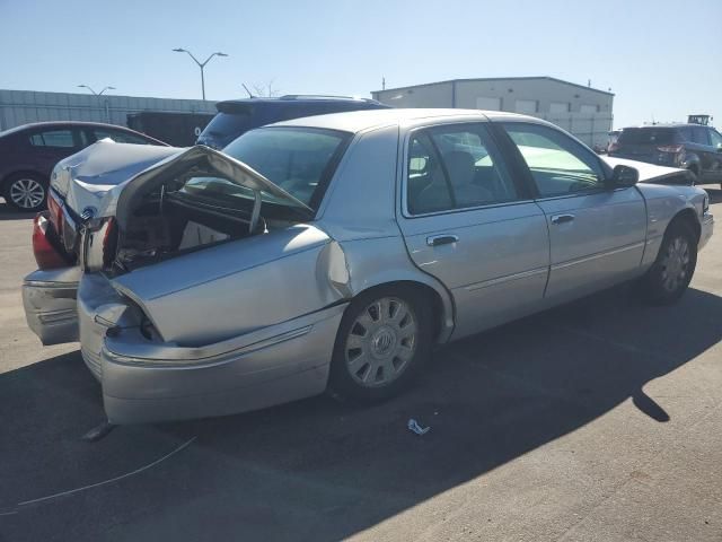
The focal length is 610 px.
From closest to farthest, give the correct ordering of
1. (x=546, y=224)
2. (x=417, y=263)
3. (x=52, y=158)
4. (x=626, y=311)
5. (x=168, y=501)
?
(x=168, y=501) → (x=417, y=263) → (x=546, y=224) → (x=626, y=311) → (x=52, y=158)

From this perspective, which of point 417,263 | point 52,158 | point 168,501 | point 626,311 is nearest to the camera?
point 168,501

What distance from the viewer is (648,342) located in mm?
4332

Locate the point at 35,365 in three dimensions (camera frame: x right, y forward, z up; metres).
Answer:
(-2.14, 4.00, -0.62)

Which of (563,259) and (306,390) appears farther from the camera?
(563,259)

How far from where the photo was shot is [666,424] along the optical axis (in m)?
3.19

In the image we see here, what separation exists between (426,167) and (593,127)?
4174 centimetres

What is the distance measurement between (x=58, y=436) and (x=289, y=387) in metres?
1.26

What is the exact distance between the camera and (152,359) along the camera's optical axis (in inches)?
104

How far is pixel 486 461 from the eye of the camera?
9.41 feet

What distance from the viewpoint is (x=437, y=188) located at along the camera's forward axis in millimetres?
3555

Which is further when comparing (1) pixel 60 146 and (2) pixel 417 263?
(1) pixel 60 146

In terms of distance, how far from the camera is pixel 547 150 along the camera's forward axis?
4.32 metres

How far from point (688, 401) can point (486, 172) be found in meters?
1.77

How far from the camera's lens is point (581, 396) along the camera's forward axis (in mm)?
3502

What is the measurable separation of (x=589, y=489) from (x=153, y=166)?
8.03 feet

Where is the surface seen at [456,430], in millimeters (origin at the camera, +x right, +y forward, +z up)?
(494, 3156, -828)

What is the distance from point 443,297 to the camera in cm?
348

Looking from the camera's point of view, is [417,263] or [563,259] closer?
[417,263]

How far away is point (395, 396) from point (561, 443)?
37.2 inches

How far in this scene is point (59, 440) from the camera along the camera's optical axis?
3096 millimetres

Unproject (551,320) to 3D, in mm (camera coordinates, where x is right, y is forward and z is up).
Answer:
(1515, 4852, -391)

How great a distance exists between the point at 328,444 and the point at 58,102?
31.2 m
